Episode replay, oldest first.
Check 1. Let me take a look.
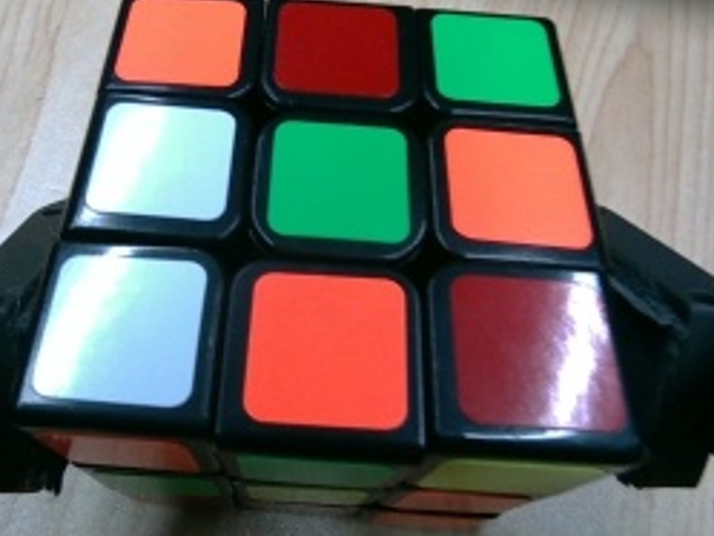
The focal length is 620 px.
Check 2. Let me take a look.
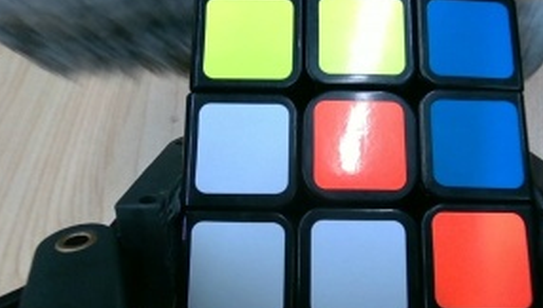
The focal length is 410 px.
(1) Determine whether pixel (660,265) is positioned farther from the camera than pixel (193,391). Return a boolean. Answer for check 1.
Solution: true
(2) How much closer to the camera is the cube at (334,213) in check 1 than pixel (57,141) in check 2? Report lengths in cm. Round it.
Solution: 14 cm
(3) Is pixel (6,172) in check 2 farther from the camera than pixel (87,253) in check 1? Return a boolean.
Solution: true
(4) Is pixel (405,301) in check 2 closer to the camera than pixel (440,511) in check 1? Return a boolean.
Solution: true
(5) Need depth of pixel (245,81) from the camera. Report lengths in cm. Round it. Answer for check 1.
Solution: 8 cm
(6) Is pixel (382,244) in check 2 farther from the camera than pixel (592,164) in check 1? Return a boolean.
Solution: false
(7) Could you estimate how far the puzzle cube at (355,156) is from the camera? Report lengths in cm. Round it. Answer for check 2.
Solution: 7 cm
